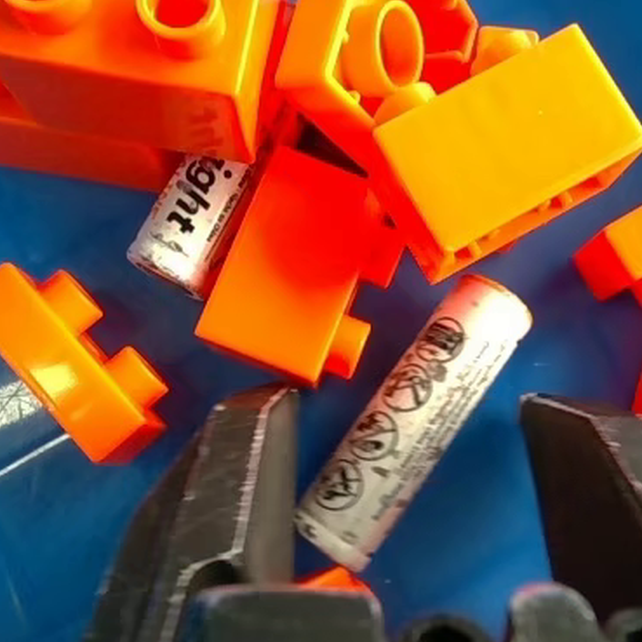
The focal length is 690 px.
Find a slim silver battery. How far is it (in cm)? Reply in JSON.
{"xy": [414, 420], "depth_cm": 10.2}
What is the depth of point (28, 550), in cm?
10.5
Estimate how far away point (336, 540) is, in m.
0.100
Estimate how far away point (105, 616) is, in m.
0.062
